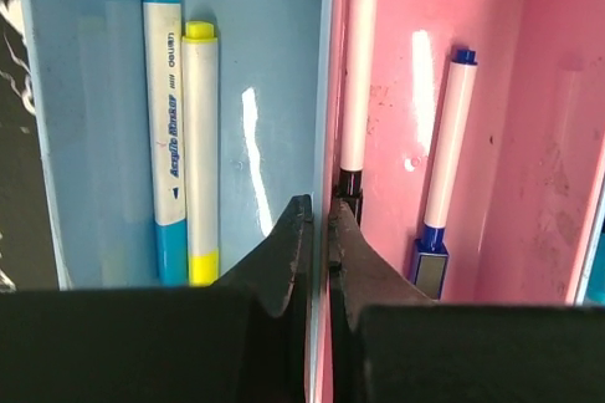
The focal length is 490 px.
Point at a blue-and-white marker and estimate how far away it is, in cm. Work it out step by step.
Position in the image: (163, 129)
Edge pixels: (151, 134), (183, 132)
Apparent span = √((183 - 151)² + (134 - 132)²) = 32 px
Real span ≈ 1.2 cm
Depth = focal length × real span / apparent span = 490 × 1.2 / 32 = 18.4 cm
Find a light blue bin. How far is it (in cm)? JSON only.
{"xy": [36, 92], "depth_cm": 13.0}
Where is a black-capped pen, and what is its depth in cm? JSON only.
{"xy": [357, 80], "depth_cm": 17.3}
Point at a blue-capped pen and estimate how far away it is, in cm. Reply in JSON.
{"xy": [447, 154], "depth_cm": 18.5}
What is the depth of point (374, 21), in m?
0.171
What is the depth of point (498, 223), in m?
0.187
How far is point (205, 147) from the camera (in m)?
0.186
